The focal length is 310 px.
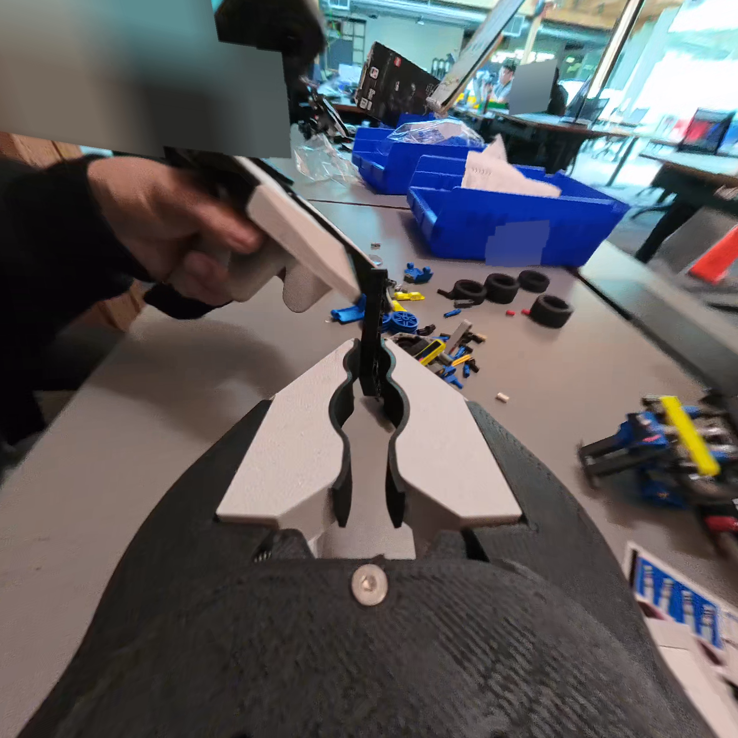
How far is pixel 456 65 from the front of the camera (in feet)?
3.608

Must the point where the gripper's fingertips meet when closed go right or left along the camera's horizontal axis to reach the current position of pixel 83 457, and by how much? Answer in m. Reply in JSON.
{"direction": "left", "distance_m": 0.185}

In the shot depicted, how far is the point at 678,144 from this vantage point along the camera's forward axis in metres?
3.127

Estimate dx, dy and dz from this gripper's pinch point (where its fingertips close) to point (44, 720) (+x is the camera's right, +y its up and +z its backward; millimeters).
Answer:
(-42, -60, 113)

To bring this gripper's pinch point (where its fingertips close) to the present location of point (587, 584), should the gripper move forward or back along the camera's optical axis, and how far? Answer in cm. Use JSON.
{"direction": "back", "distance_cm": 9.9}

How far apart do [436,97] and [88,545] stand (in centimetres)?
148.4

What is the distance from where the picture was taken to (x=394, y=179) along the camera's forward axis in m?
0.697

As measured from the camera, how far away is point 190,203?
0.500 ft

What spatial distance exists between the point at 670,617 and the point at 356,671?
0.776 feet

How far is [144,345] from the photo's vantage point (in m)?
0.280

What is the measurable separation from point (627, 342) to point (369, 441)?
351 millimetres

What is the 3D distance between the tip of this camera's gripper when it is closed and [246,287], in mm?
70

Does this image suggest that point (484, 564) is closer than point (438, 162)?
Yes

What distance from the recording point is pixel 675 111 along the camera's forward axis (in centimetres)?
388.6

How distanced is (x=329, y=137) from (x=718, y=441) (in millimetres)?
1498

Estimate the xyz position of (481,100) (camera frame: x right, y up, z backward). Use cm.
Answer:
(135.1, 322.2, -372.1)

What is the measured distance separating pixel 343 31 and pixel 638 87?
4205mm

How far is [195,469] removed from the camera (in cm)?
7.3

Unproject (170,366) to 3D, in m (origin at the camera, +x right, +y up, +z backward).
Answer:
(-0.170, 0.002, -0.266)

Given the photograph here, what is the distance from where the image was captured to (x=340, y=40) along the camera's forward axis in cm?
447.6

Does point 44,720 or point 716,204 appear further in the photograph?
point 716,204

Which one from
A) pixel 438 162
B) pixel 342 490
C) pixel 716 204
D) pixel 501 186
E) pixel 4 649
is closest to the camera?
pixel 342 490

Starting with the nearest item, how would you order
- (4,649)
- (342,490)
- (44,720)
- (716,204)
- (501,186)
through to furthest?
(44,720) < (342,490) < (4,649) < (501,186) < (716,204)

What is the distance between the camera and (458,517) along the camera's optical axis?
6.3 centimetres

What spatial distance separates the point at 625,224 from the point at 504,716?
4.329m

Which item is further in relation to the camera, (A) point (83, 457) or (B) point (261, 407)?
(A) point (83, 457)

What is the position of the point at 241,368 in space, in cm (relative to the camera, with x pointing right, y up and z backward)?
(-11.2, 0.1, -27.4)
